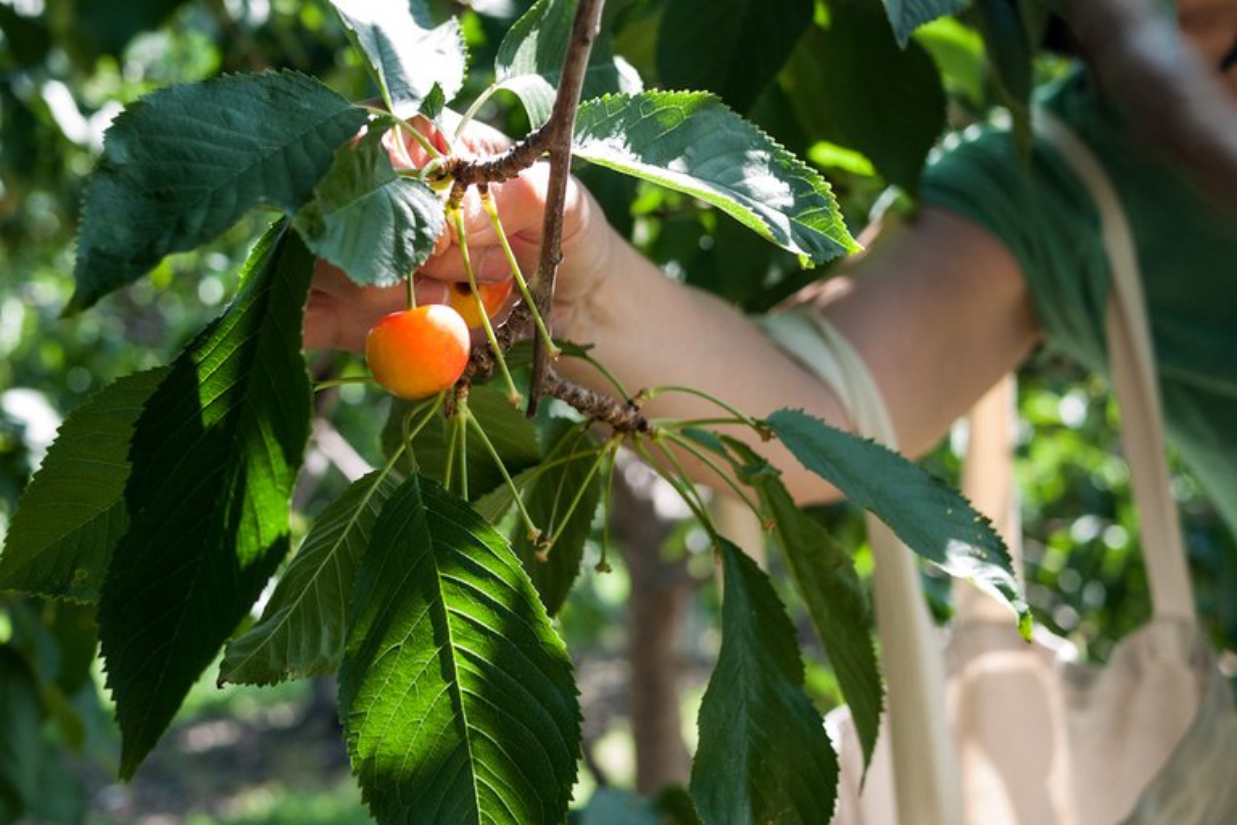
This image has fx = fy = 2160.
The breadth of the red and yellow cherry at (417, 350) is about 1.0 in.
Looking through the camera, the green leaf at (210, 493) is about 19.1 in away.
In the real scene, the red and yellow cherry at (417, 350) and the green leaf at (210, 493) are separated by 2.3 in, point to point.
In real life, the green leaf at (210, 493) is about 5.0 in long.
